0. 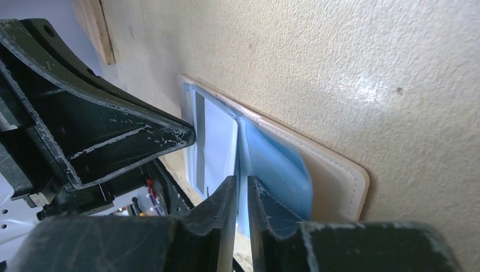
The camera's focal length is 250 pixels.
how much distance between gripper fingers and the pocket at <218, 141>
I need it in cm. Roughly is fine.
3
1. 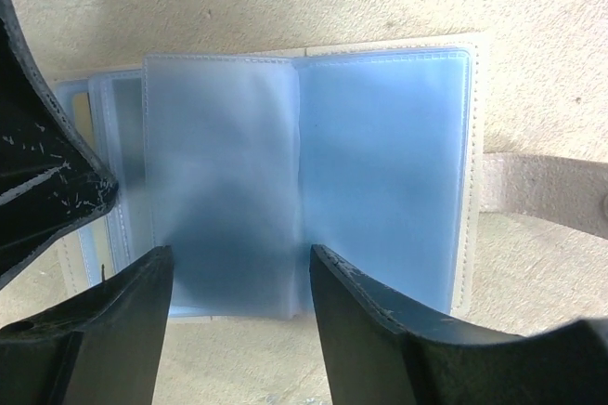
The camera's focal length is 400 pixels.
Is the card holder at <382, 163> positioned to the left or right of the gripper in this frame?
right
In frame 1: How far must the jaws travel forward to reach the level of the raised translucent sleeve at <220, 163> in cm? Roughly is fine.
2
